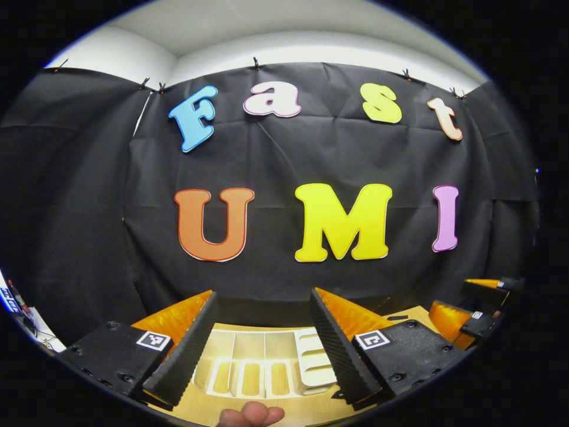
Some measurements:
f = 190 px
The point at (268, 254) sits 582 millimetres from the camera.
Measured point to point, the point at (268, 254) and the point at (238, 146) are 421 millimetres apart.
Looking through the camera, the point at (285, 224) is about 576 millimetres away.
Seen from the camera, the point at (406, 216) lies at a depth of 559 millimetres.
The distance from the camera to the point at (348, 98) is 551 millimetres.
